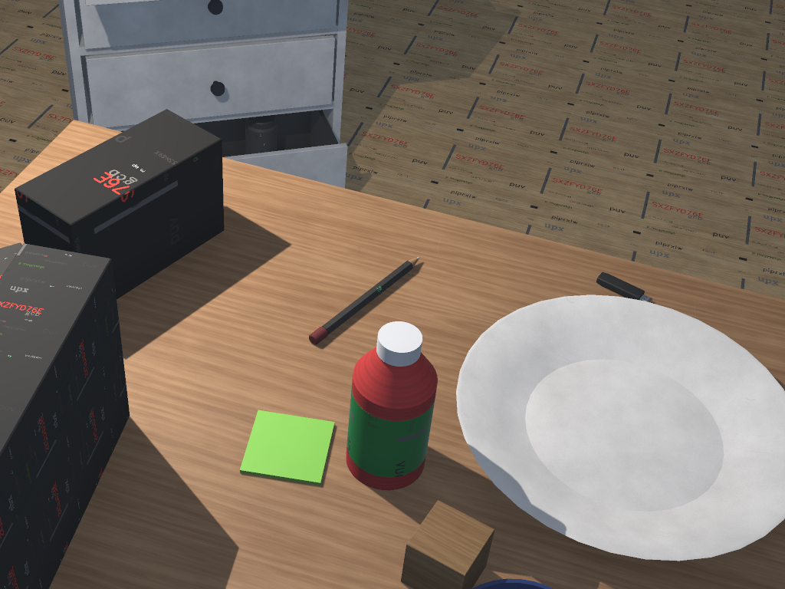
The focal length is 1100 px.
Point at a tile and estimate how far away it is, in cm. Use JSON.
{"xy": [287, 447], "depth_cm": 81.6}
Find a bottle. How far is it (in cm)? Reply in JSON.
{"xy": [391, 409], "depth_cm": 74.0}
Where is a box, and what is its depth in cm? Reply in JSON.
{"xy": [131, 199], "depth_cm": 87.7}
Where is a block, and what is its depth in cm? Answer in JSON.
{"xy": [447, 551], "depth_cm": 71.2}
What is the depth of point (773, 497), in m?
0.797
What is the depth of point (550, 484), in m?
0.805
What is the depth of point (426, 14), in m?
2.930
